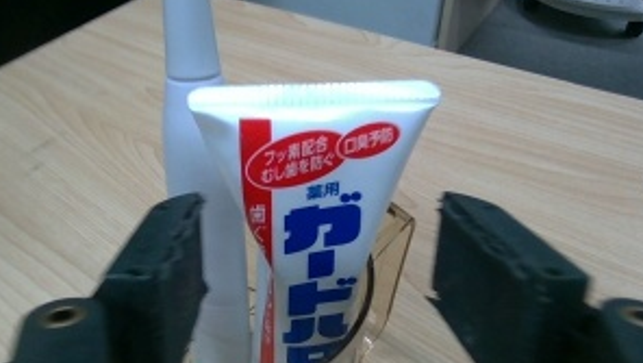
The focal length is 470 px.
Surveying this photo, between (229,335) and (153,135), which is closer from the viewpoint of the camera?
(229,335)

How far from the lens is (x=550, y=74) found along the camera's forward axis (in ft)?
4.99

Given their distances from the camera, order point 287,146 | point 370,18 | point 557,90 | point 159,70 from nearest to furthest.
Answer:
point 287,146 < point 557,90 < point 159,70 < point 370,18

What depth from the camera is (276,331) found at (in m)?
0.14

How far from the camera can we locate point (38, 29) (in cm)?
124.2

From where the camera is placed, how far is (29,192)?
311 mm

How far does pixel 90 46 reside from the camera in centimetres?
46.0

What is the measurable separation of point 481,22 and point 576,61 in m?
0.36

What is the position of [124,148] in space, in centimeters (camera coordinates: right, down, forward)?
(-14.8, -2.5, 34.3)

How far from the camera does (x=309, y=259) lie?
0.13m

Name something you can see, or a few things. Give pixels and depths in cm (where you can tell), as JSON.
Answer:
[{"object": "white toothpaste tube", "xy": [320, 220], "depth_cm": 12.0}, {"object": "white toothbrush handle", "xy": [185, 151]}]

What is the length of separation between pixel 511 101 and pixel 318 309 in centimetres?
30.1

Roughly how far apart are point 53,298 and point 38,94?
0.761 ft

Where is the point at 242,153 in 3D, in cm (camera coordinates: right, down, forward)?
(-1.8, -0.6, 10.7)

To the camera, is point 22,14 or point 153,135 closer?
point 153,135

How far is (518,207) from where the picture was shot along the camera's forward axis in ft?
0.97

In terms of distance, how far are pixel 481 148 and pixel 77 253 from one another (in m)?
0.27

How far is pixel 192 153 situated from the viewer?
5.12 inches
